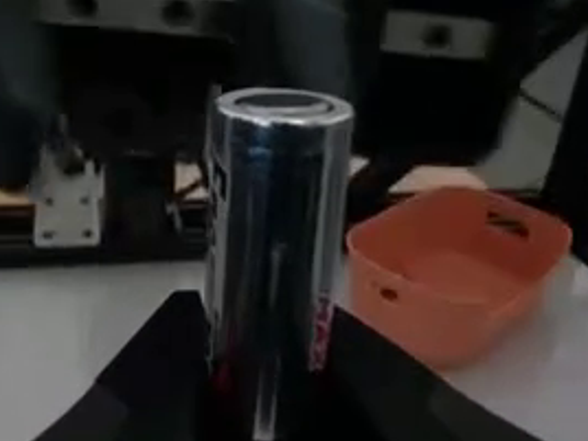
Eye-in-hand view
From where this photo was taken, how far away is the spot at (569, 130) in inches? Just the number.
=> 24.1
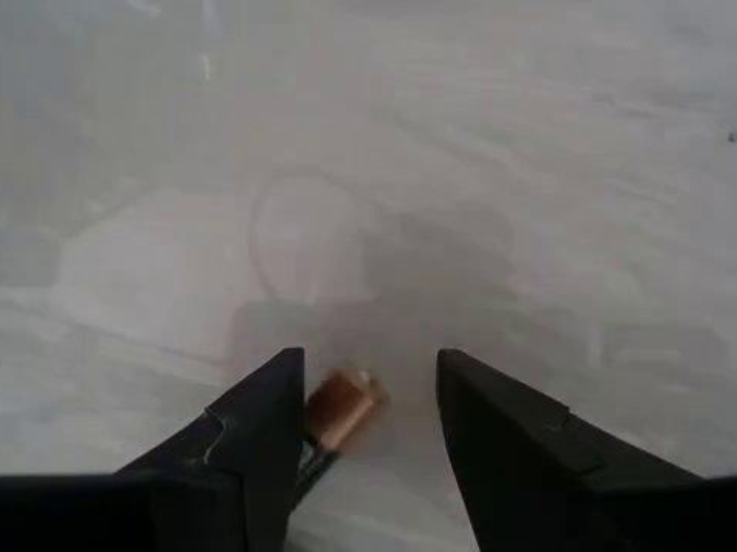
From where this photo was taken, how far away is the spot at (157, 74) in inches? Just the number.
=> 4.9
